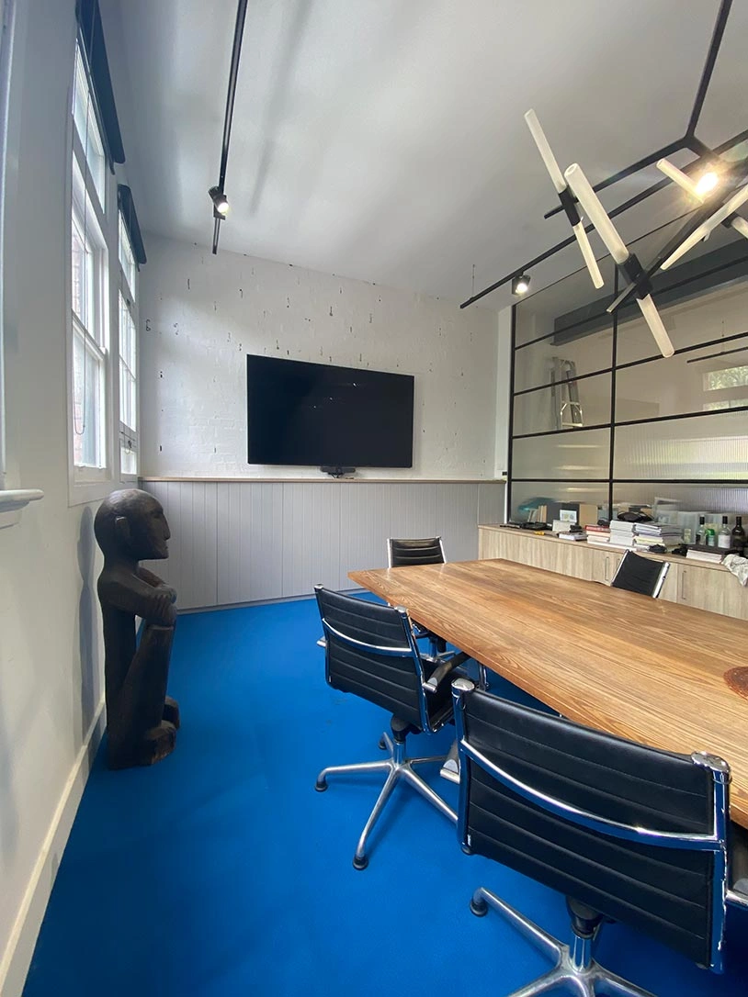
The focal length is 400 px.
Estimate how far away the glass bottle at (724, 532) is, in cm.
293.8
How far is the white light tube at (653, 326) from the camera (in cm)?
172.5
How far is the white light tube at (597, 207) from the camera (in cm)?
143.2
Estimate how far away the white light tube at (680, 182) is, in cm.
143.8
